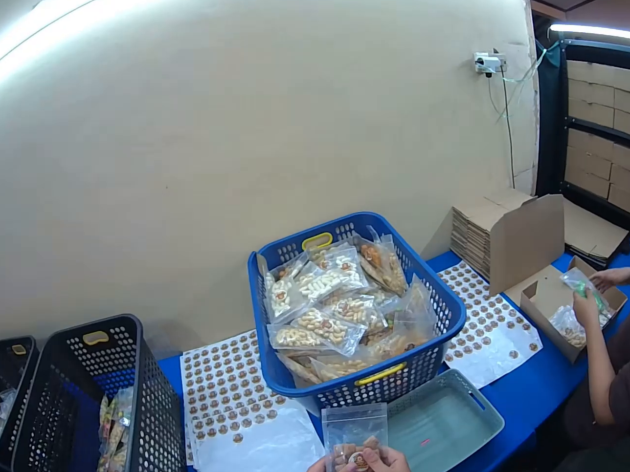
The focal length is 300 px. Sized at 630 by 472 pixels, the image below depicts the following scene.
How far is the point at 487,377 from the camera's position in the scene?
0.67 meters

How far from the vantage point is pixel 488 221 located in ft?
3.29

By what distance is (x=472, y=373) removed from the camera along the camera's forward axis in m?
0.70

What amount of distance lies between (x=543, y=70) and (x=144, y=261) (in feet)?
6.18

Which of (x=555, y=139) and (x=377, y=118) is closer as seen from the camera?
(x=377, y=118)

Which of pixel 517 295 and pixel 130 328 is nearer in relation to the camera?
pixel 130 328

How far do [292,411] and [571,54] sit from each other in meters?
1.98

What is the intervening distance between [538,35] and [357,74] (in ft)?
3.41

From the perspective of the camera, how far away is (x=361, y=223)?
3.193ft

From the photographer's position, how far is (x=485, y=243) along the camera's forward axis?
991 millimetres

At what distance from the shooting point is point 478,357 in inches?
29.51

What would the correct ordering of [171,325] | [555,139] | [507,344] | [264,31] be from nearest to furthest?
[264,31], [507,344], [171,325], [555,139]

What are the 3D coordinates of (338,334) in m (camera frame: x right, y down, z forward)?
(0.058, 0.246, 0.720)

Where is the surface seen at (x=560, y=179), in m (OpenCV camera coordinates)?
(1.463, -0.314, 1.319)

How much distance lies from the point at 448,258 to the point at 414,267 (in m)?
0.52

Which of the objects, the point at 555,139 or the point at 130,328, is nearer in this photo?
the point at 130,328

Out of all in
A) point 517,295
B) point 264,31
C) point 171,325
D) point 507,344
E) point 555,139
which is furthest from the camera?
point 555,139

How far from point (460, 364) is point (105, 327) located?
103.2 cm

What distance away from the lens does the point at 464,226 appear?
1090 millimetres

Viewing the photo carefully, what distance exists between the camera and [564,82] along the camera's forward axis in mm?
981

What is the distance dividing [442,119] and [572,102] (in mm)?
939

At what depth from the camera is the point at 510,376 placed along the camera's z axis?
661mm

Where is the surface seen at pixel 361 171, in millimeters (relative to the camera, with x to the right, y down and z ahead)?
(147, -203, 921)
